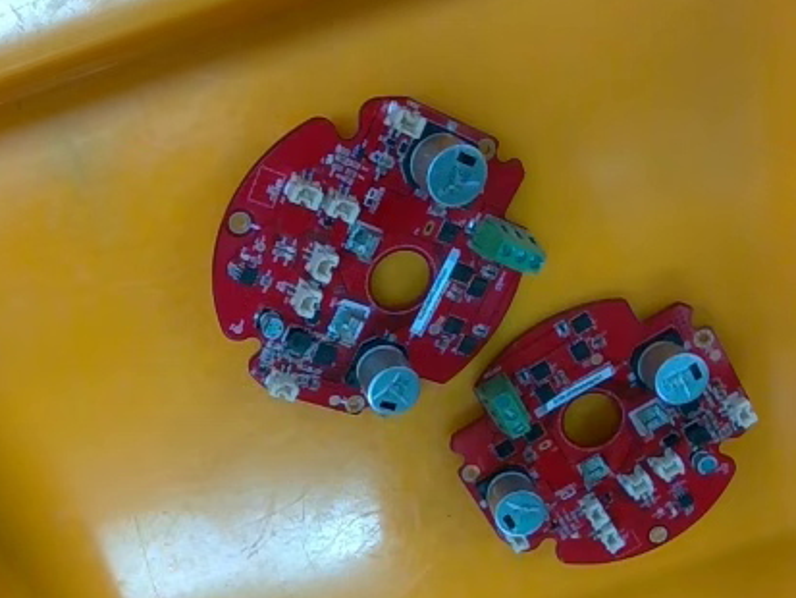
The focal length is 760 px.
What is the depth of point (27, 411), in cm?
23.8
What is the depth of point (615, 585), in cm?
28.5
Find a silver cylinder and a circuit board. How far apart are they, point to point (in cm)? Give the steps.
Silver cylinder: pixel (386, 380), depth ≈ 21.5 cm
Circuit board: pixel (671, 398), depth ≈ 22.3 cm
Gap in the image plane ≈ 8.6 cm
Depth gap = 22.3 − 21.5 = 0.8 cm
Total distance = √(gap in the image plane² + depth gap²) = √(8.6² + 0.8²) = 8.6 cm
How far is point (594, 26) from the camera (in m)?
0.199
